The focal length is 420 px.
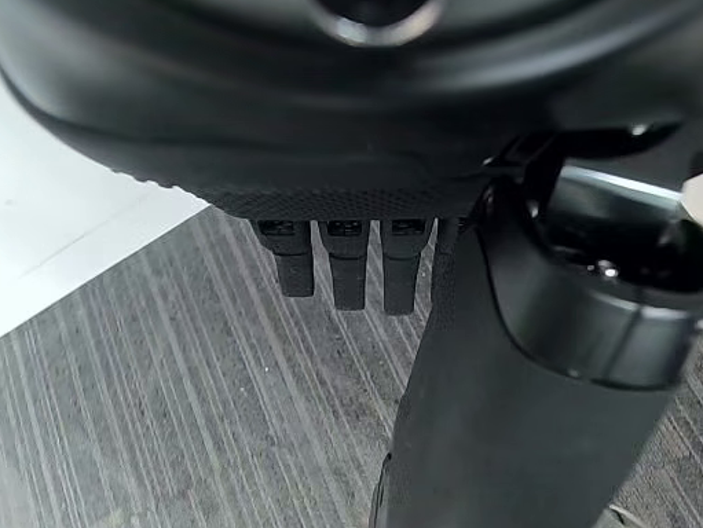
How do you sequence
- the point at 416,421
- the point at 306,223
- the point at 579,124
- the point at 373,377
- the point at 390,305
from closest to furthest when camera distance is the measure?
1. the point at 579,124
2. the point at 416,421
3. the point at 306,223
4. the point at 390,305
5. the point at 373,377

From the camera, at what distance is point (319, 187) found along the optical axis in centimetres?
7.2

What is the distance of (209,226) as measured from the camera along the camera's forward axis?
2.083 feet

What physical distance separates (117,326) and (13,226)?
0.192 m

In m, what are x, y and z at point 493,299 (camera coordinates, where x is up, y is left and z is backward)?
(-0.005, -0.021, -0.059)

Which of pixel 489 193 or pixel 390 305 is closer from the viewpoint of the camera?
pixel 489 193

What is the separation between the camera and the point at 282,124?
2.22 inches

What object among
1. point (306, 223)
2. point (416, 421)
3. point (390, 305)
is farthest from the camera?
point (390, 305)

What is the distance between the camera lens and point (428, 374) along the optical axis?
7.7 cm

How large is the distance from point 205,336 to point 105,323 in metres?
0.167

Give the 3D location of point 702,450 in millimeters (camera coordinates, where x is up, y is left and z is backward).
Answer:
(-217, -408, -441)

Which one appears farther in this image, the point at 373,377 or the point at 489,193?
the point at 373,377

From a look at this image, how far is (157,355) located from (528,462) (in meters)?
0.630

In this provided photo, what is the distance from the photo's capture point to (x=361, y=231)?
117mm

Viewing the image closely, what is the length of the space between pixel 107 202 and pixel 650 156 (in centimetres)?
70.8

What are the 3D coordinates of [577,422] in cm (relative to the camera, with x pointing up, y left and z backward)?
(-2.3, -3.3, -5.7)

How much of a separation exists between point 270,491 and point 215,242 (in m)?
0.347

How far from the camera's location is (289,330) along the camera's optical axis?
1.849 ft

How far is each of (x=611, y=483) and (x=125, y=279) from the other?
70.2 cm

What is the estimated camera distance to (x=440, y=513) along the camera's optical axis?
7.8 centimetres

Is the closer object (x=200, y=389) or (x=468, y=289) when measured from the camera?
(x=468, y=289)

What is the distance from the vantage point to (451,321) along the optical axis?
0.069 meters

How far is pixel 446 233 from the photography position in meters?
0.116
